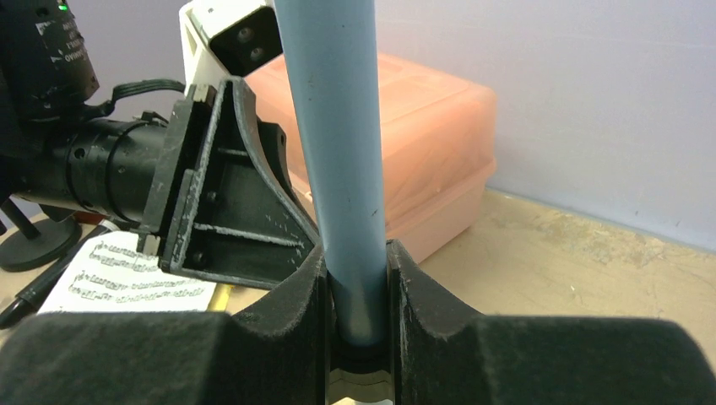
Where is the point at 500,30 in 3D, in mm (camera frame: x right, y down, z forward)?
(184, -242, 494)

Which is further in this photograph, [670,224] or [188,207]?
[670,224]

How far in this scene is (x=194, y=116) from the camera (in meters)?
0.182

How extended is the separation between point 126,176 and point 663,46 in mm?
539

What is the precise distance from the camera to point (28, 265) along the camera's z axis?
543 mm

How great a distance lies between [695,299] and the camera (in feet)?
1.383

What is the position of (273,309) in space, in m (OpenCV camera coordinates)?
(-0.020, 0.022, 0.079)

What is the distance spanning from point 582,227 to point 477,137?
24.1 centimetres

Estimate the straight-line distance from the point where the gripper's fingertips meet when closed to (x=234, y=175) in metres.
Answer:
0.080

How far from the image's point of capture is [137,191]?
7.35 inches

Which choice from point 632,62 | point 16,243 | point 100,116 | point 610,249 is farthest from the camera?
point 16,243

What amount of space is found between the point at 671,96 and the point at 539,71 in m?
0.153

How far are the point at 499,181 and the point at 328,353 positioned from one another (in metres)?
0.564

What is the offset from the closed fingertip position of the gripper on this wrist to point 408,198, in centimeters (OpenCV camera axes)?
(4.6, -2.5, 22.6)

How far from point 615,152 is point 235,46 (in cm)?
50.7

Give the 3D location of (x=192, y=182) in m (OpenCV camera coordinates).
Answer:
(-0.081, -0.012, 0.171)

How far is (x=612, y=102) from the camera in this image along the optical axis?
0.467 meters

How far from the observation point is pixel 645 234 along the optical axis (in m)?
0.512

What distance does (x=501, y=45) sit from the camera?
503 millimetres

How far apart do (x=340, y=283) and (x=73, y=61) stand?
0.183 m

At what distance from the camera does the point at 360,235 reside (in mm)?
97

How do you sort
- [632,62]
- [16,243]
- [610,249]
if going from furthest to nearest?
[16,243] → [610,249] → [632,62]

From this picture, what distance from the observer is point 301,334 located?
7.0 cm

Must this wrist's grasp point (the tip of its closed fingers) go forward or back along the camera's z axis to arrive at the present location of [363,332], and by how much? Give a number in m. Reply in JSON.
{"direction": "back", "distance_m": 0.036}

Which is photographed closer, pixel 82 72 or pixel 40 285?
pixel 82 72

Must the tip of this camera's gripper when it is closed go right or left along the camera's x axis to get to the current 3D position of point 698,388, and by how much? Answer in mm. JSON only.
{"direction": "right", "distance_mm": 29}

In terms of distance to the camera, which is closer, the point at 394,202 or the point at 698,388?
the point at 698,388
